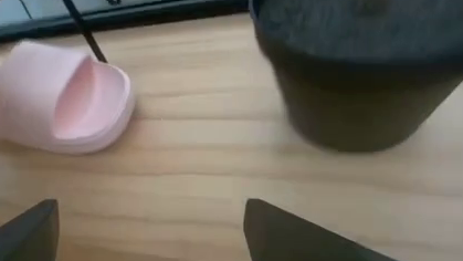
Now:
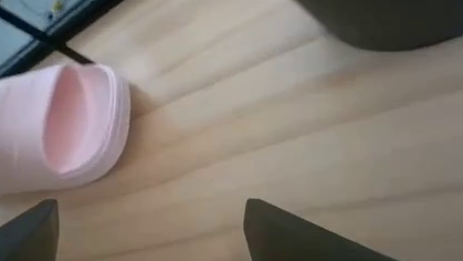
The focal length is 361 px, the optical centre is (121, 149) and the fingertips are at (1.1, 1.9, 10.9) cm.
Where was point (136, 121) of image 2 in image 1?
[132, 122]
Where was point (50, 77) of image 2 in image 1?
[75, 60]
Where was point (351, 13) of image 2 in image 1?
[311, 115]
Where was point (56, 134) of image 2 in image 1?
[63, 106]
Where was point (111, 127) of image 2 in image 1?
[116, 119]
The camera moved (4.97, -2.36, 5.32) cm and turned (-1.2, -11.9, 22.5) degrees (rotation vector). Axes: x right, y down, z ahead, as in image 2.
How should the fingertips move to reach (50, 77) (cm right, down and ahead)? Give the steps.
Same point in image 1: (75, 60)
Lens distortion: small
Without the rotation = (75, 60) rotated by (1.2, 11.9, -22.5) degrees = (117, 63)
Shift in x = 117 - 50 = 67 px
Pixels from centre = 117 - 121 = -4 px
Depth = (focal length * move right - pixels from centre * move ahead) / shift = (361 * 4.97 - (-4) * 5.32) / 67 = (1794.17 - (-21.28)) / 67 = 1815.45 / 67 = 27.1 cm
Right of the camera = (x - centre x) * depth / focal length = (50 - 121) * 27.1 / 361 = -5.3 cm
Down from the camera = (y - centre y) * depth / focal length = (77 - 149) * 27.1 / 361 = -5.4 cm
Offset = (right, down, depth) - fingertips = (-5.3, -5.4, 27.1) - (1.1, 1.9, 10.9) = (-6.4, -7.3, 16.2) cm
Would the fingertips close on that exact spot? no
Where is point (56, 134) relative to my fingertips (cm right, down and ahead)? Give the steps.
Same point in image 1: (63, 106)
Lens distortion: small
Without the rotation = (63, 106) rotated by (1.2, 11.9, -22.5) degrees = (123, 110)
Shift in x = 123 - 56 = 67 px
Pixels from centre = 123 - 121 = 2 px
Depth = (focal length * move right - pixels from centre * move ahead) / shift = (361 * 4.97 - 2 * 5.32) / 67 = (1794.17 - 10.64) / 67 = 1783.53 / 67 = 26.6 cm
Right of the camera = (x - centre x) * depth / focal length = (56 - 121) * 26.6 / 361 = -4.8 cm
Down from the camera = (y - centre y) * depth / focal length = (134 - 149) * 26.6 / 361 = -1.1 cm
Offset = (right, down, depth) - fingertips = (-4.8, -1.1, 26.6) - (1.1, 1.9, 10.9) = (-5.9, -3.0, 15.7) cm
Would the fingertips close on that exact spot? no
